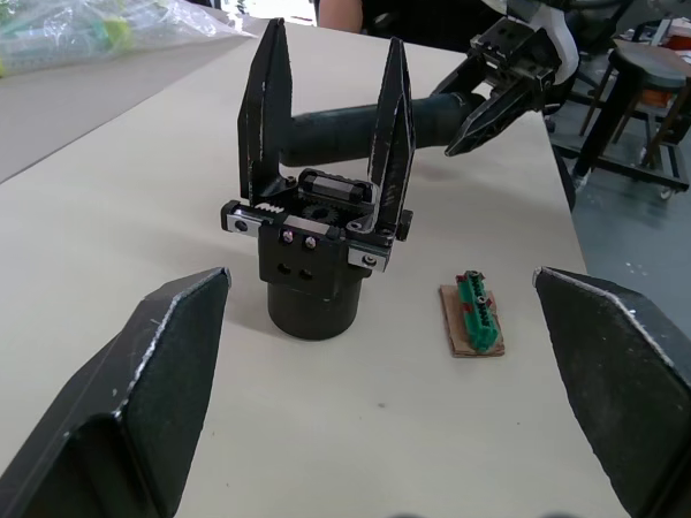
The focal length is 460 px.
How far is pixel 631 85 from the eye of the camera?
949 mm

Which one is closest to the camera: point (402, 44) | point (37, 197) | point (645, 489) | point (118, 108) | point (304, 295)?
point (645, 489)

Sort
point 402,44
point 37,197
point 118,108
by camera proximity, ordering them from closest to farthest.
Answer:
point 402,44
point 37,197
point 118,108

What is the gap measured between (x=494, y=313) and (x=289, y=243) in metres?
0.126

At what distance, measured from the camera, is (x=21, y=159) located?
1.096 ft

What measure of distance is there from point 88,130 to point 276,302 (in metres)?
0.269

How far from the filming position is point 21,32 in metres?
0.454

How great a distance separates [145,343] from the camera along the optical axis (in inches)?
2.62

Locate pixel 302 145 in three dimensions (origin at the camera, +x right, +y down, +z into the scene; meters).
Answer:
(-0.027, -0.071, 0.283)

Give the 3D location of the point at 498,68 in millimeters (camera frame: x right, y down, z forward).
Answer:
(109, -137, 324)

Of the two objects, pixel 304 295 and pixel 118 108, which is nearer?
pixel 304 295

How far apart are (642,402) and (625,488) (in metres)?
0.016

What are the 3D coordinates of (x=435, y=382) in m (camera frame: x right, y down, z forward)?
(0.042, 0.058, 0.215)

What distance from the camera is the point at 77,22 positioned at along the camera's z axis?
19.43 inches

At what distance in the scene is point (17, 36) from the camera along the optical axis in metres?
0.448

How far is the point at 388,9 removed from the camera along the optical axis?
91.5cm

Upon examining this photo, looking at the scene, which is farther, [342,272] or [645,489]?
[342,272]

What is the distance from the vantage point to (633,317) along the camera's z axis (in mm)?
70

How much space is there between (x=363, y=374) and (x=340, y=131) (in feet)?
0.501

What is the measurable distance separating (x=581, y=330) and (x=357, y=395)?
0.454 feet

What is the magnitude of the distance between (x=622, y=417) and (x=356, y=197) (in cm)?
15.8

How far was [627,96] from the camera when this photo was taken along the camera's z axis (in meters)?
0.968

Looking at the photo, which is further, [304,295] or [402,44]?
[304,295]
